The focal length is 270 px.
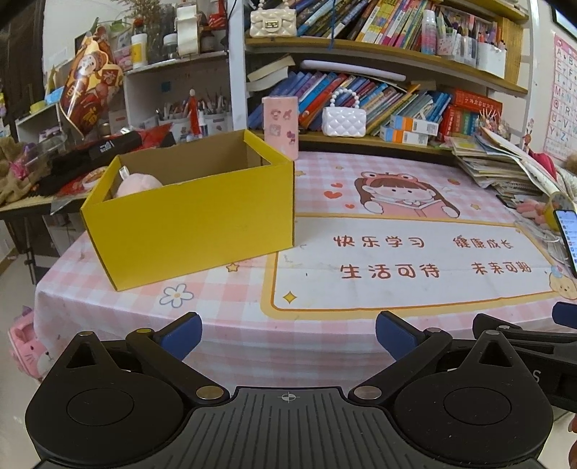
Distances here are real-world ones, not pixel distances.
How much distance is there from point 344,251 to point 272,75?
0.581 m

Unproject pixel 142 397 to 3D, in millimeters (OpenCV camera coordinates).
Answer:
(-37, 37, 53)

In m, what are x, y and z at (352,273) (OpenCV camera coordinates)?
(0.074, 0.030, 0.317)

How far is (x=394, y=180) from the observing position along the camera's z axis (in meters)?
0.566

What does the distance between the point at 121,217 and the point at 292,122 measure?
1.555 ft

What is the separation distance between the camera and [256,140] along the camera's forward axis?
38.5cm

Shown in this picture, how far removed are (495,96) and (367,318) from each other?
3.735 ft

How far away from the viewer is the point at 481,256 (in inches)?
13.38

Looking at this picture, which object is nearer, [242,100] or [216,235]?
[216,235]

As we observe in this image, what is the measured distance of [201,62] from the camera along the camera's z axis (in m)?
0.802

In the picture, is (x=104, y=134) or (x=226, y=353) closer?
(x=226, y=353)

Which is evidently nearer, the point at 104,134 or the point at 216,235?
the point at 216,235

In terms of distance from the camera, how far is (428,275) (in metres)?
0.311

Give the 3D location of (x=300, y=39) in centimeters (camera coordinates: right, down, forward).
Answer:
(2.7, -55.1, 55.4)

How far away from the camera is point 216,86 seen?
2.819 ft

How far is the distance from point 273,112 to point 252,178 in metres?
0.378

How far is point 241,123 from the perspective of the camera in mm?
687

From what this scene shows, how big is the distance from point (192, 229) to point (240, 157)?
0.758 ft

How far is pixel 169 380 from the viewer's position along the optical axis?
64mm

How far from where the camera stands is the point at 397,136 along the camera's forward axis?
2.299 feet

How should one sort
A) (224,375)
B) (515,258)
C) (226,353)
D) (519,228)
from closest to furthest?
1. (226,353)
2. (224,375)
3. (515,258)
4. (519,228)

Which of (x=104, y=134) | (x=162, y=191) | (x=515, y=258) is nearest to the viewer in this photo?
(x=162, y=191)

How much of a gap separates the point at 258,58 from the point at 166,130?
36.2cm
